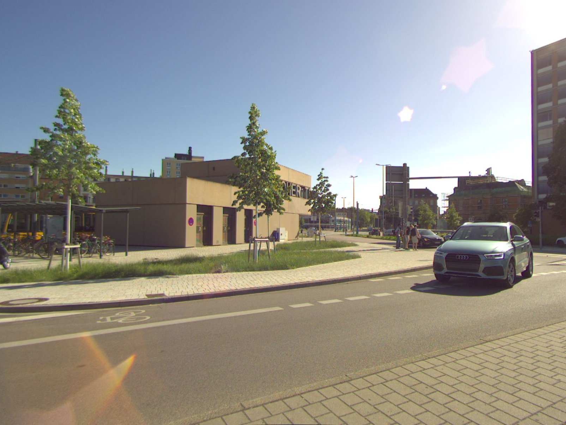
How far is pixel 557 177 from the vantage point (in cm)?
4376

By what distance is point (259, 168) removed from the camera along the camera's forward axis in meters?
13.7

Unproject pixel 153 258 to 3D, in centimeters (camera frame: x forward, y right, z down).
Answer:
(1599, -584, 201)

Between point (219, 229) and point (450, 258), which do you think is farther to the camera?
point (219, 229)

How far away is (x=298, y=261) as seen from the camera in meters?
13.2

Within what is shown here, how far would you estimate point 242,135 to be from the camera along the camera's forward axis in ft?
45.5

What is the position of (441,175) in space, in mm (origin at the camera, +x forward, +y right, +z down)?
(26704, 12337, -2762)

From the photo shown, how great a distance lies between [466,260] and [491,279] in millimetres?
1071

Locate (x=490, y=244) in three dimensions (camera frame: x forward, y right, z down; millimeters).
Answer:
(8512, 5196, 759)

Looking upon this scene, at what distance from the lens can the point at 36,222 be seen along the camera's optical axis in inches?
957

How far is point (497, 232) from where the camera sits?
394 inches

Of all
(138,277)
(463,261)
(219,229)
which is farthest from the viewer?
(219,229)

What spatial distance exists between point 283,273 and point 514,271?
20.1 ft

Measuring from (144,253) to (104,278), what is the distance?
9.35m

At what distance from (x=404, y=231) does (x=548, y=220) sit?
50648 mm

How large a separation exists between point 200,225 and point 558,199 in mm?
41220

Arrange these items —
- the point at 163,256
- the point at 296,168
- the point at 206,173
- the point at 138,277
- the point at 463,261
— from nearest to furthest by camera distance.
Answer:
the point at 463,261, the point at 138,277, the point at 163,256, the point at 206,173, the point at 296,168

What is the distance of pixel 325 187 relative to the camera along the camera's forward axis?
2693 cm

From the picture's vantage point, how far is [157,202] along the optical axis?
80.7ft

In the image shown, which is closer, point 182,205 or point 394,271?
point 394,271

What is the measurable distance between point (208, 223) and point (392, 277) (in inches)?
730

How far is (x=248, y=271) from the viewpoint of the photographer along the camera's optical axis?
35.7ft

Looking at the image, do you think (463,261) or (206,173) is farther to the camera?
(206,173)
